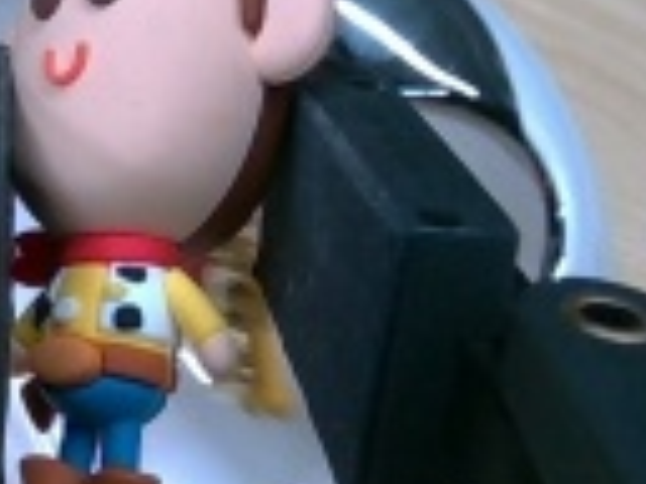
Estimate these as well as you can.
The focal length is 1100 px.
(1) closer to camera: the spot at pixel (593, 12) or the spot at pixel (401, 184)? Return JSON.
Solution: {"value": "spot at pixel (401, 184)"}
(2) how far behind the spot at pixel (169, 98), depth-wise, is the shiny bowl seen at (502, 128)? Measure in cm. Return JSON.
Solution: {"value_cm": 7.3}
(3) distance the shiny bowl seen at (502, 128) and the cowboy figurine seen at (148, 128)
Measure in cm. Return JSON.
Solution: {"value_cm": 8.2}
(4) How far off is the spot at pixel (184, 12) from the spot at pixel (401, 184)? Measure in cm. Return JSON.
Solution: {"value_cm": 2.3}
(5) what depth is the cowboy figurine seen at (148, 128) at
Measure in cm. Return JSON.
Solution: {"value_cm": 9.0}
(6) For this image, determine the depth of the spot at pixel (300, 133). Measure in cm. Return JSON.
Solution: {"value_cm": 9.5}
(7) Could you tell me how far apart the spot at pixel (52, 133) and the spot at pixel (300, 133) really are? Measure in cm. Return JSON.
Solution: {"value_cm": 2.1}
